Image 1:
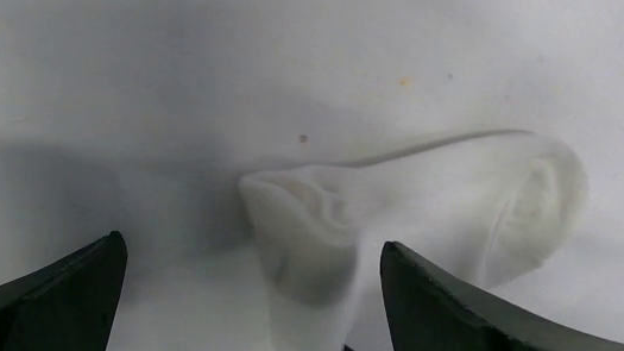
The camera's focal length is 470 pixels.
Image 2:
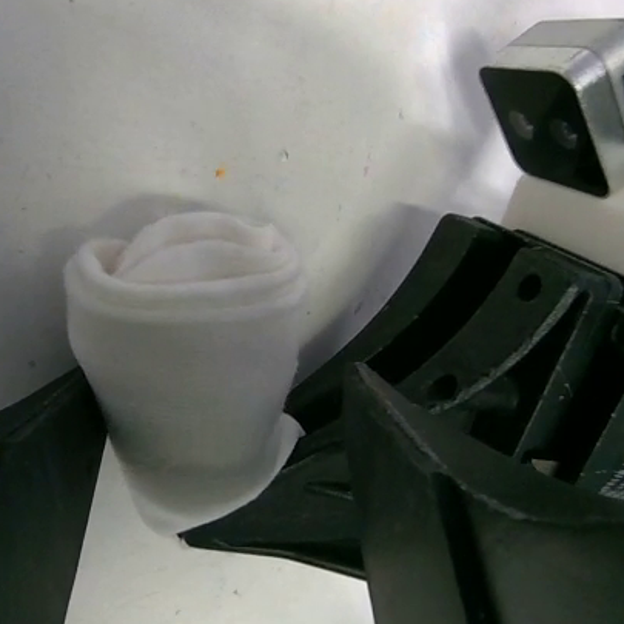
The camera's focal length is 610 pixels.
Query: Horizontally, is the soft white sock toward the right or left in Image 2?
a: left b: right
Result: a
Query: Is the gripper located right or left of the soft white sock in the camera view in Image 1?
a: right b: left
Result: b
